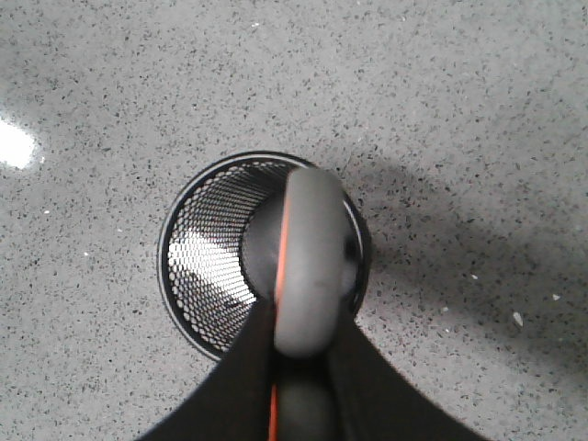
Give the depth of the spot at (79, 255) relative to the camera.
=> I'd say 30.9 centimetres.
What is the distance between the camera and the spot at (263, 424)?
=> The spot at (263, 424) sits about 6.6 centimetres away.
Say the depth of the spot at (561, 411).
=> 24.1 centimetres from the camera.
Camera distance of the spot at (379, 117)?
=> Approximately 27.4 centimetres.
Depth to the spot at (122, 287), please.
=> The depth is 30.1 centimetres.
